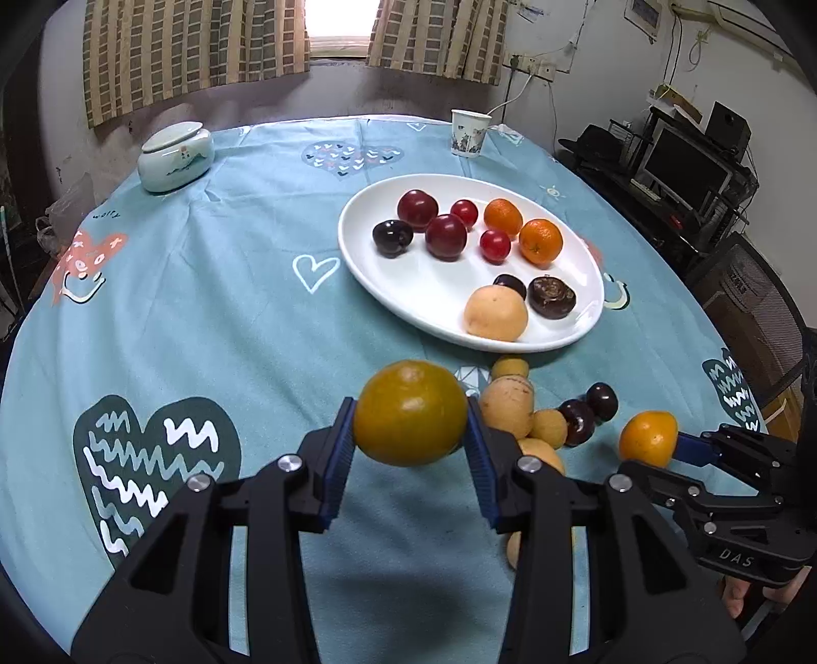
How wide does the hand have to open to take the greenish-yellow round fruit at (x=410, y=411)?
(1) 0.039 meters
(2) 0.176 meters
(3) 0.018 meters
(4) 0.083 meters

(1) 0.039 meters

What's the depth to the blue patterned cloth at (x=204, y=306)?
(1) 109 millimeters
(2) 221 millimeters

(2) 221 millimeters

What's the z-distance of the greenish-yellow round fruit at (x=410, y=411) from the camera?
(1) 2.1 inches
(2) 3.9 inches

(2) 3.9 inches

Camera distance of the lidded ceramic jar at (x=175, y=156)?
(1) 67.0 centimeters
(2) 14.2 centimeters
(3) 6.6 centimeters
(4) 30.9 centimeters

(4) 30.9 centimeters

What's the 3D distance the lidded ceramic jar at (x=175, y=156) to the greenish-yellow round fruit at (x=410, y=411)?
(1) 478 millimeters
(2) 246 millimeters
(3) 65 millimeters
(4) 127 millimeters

(1) 478 millimeters

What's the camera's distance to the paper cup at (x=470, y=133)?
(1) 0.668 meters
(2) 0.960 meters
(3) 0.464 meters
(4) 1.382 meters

(3) 0.464 meters

